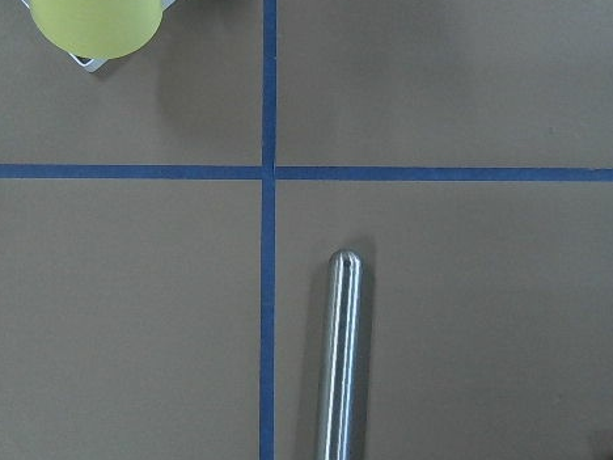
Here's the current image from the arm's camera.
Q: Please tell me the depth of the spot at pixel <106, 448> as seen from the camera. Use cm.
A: 42.2 centimeters
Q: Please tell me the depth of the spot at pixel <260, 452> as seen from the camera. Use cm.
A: 42.4 centimeters
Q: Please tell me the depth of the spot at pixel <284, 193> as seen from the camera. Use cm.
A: 43.3 centimeters
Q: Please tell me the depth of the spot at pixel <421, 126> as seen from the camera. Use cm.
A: 43.7 centimeters
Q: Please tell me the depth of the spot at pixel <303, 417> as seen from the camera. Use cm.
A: 42.6 centimeters
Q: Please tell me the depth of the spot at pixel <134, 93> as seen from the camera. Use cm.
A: 43.4 centimeters
